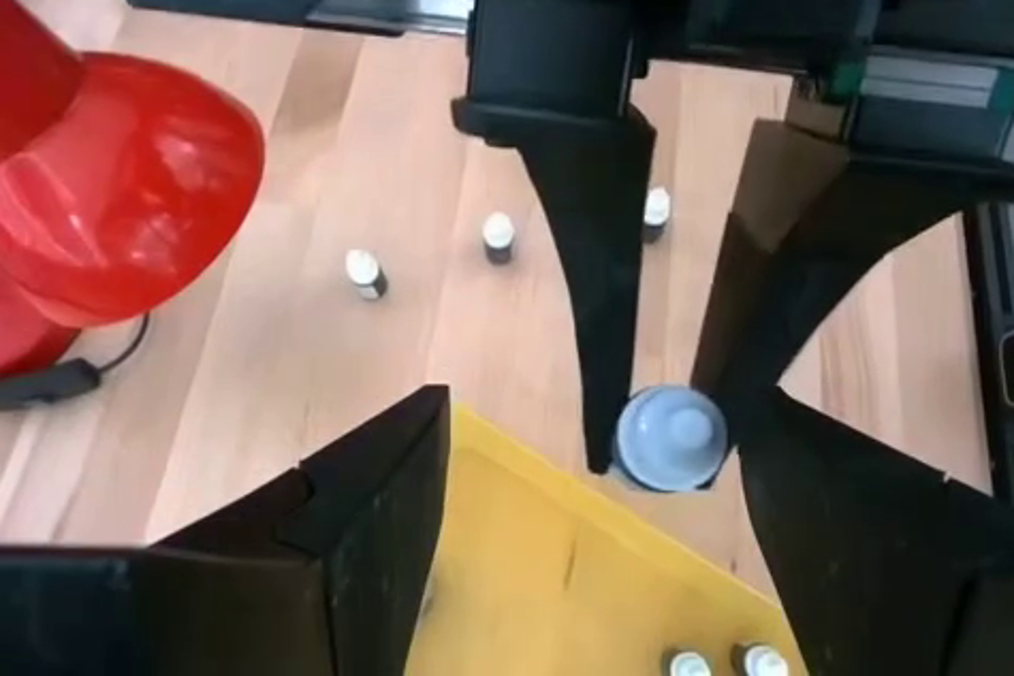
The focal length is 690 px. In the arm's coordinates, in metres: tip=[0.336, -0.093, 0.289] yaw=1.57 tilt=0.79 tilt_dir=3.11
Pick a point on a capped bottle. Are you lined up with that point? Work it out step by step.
Capped bottle: at (671, 436)
Spot straight below the gripper: (523, 563)
Gap right in the image: about 0.017 m
Gap up in the image: about -0.001 m
Image right, in the arm's axes = (cos(yaw), sin(yaw)) = (cos(1.57), sin(1.57)) = (0.001, 1.000)
Image up, in the arm's axes = (-sin(yaw), cos(yaw)) = (-1.000, 0.001)
Move = gap right * image right + gap up * image up = 0.017 * (0.001, 1.000) + (-0.001) * (-1.000, 0.001) = (0.001, 0.017) m
New position = tip + move = (0.336, -0.093) + (0.001, 0.017) = (0.337, -0.076) m
Length of the move = sqrt(0.001^2 + 0.017^2) = 0.017 m
Lined up (within 0.02 m)? 0.017 < 0.02, so yes
